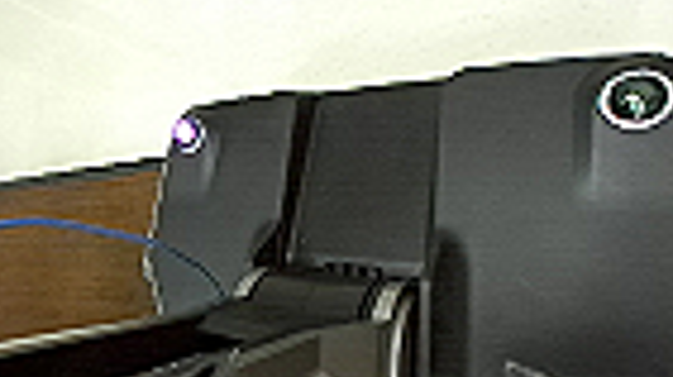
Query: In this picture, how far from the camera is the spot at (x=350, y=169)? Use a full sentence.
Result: The distance between the lens and the spot at (x=350, y=169) is 55.5 centimetres.
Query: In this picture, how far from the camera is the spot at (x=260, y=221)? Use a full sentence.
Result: The spot at (x=260, y=221) lies at roughly 55.3 centimetres from the camera.
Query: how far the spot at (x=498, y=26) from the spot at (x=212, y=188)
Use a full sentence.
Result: A string stretched from the spot at (x=498, y=26) to the spot at (x=212, y=188) would measure 54.6 centimetres.
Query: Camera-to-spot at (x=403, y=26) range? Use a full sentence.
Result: From the viewpoint of this photo, the spot at (x=403, y=26) is 81.2 centimetres away.
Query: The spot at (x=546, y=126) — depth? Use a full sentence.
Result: The distance between the camera and the spot at (x=546, y=126) comes out to 43.2 centimetres.
